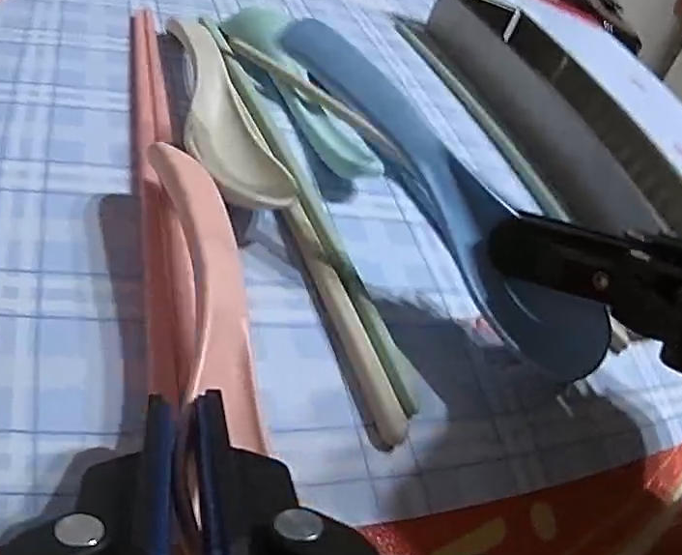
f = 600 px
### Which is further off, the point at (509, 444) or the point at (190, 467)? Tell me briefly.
I'd go with the point at (509, 444).

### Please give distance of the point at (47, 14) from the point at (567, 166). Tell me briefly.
I'd say 11.2 inches.

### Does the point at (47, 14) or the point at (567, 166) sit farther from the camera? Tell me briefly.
That would be the point at (567, 166).

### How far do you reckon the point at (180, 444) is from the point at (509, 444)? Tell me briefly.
Around 4.5 inches.

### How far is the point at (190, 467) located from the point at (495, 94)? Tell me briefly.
It comes to 12.7 inches.

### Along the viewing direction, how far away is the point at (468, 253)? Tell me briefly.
Its depth is about 7.2 inches.

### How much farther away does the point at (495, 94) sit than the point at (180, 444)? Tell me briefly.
Estimated 9.7 inches.

